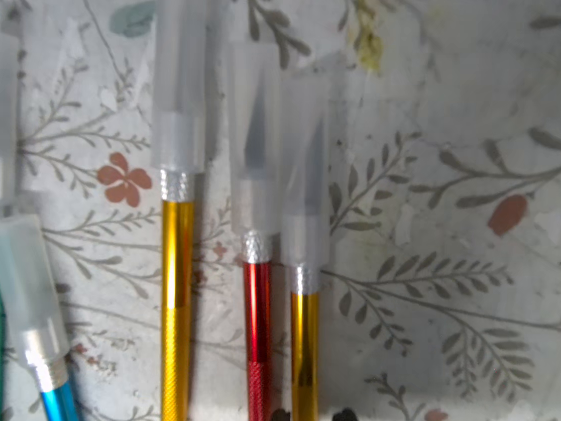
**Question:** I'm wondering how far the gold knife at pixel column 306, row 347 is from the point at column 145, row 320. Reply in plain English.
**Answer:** Roughly 0.05 m in a straight line.

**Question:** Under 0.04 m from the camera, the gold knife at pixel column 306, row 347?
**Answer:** no

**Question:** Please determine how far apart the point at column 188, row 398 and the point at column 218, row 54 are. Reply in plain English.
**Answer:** About 0.10 m, straight-line.

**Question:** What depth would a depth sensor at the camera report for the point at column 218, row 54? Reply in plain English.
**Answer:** It's 0.09 m away.

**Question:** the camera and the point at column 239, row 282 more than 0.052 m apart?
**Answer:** yes

